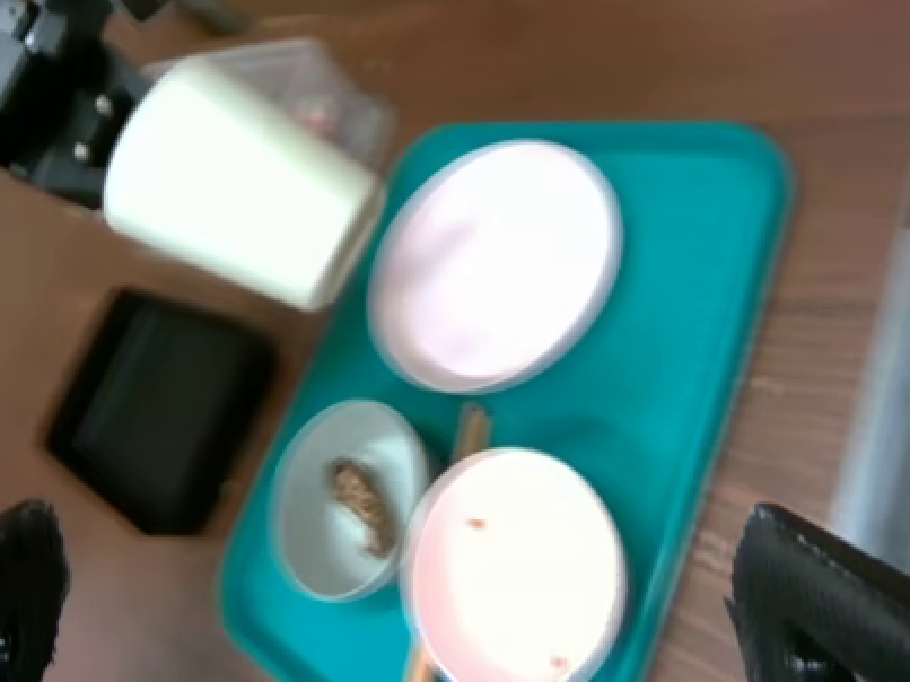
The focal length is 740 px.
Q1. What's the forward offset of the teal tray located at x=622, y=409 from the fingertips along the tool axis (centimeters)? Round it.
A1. 27

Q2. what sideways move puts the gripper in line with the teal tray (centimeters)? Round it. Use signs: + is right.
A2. +12

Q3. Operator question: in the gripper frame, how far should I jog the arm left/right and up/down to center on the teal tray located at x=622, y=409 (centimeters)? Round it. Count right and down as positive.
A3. [+12, +17]

